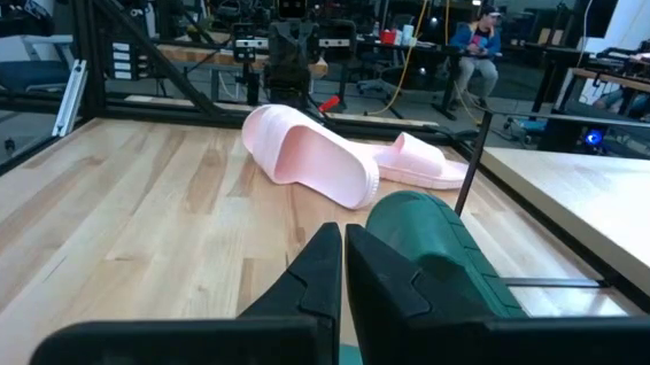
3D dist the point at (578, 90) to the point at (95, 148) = 4301 mm.
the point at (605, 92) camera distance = 3418 mm.
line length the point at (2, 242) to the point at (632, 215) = 511 mm.
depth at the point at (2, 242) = 349 mm.
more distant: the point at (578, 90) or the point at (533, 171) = The point at (578, 90).
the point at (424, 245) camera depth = 262 mm.
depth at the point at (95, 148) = 576 mm.
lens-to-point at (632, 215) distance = 232 mm.
